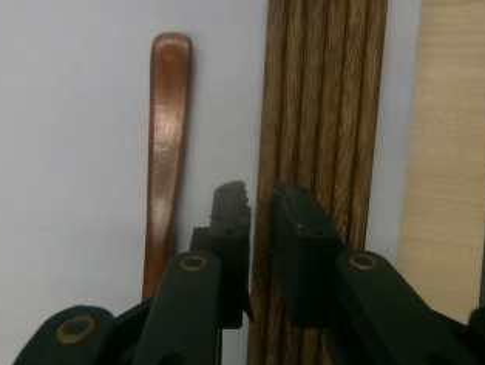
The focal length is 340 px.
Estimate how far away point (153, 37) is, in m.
0.131
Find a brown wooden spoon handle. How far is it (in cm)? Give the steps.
Position in the image: (172, 44)
Edge pixels: (148, 165), (179, 167)
Apparent size = sqrt((179 - 148)**2 + (167 - 165)**2) = 31 px
Physical size ~ 1.1 cm
Depth = focal length * physical size / apparent size = 340 * 1.1 / 31 = 12.1 cm
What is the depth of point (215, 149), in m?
0.127
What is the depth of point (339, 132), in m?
0.119
